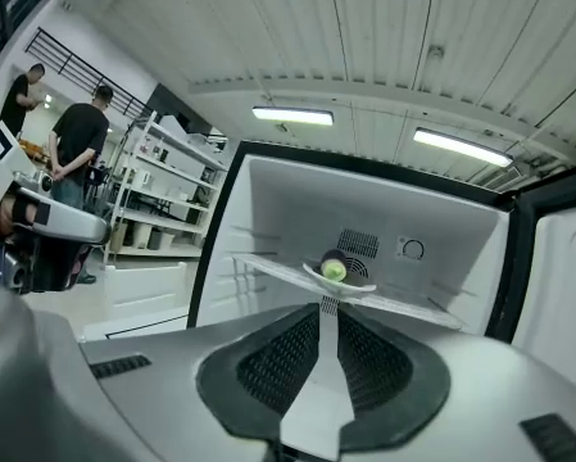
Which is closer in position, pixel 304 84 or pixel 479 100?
pixel 479 100

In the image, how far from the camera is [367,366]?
79 millimetres

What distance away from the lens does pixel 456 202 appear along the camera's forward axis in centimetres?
17.2

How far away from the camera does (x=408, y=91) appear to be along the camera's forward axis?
1.450m

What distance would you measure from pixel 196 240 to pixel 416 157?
4579 millimetres

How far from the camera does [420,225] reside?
0.306 meters

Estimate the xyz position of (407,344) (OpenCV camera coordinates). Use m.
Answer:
(0.044, 0.046, 0.061)

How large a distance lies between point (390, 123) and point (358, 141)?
0.798 metres

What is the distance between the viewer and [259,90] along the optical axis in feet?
7.164

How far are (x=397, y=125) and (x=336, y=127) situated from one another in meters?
0.978

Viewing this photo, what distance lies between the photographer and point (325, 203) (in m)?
0.387

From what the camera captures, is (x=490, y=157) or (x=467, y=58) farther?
(x=490, y=157)

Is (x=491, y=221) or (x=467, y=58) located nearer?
(x=491, y=221)

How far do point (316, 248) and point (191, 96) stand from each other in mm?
3875

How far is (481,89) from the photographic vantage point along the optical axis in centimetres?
94.2

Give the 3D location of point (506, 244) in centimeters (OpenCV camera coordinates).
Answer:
(24.0, 2.3, 13.4)

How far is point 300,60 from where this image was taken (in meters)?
1.662

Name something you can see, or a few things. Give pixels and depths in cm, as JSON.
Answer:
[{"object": "eggplant", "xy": [335, 265], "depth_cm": 24.9}]
